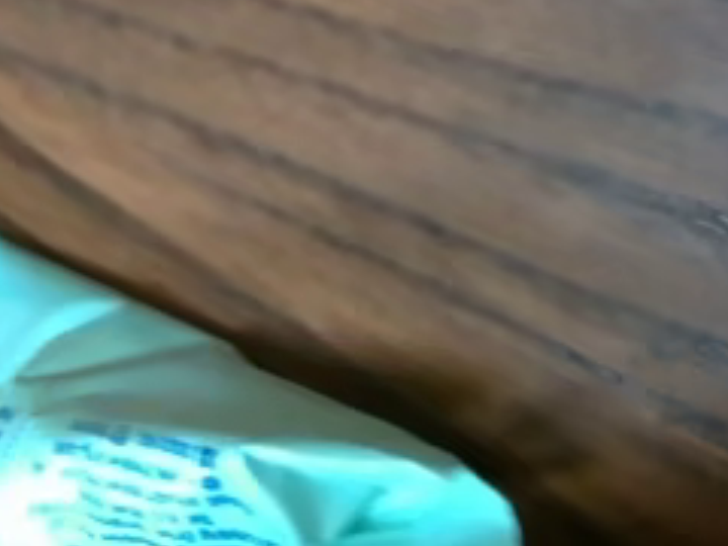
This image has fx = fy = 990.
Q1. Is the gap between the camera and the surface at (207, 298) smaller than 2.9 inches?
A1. no

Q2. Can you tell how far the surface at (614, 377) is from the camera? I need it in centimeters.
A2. 8.0 centimeters from the camera.

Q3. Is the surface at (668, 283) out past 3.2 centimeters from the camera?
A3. yes

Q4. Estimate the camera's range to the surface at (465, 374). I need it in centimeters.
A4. The surface at (465, 374) sits about 8.7 centimeters away.

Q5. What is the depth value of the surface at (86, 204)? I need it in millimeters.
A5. Maybe 109 millimeters.

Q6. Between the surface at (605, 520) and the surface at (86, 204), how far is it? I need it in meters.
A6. Around 0.064 meters, point to point.

